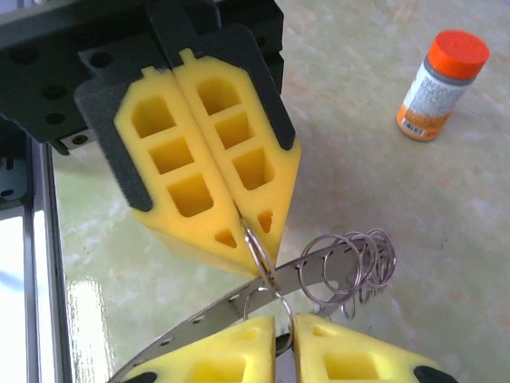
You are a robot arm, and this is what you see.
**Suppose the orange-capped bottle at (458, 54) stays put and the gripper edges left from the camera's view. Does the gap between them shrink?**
No

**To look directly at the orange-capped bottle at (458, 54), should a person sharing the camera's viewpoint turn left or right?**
Right

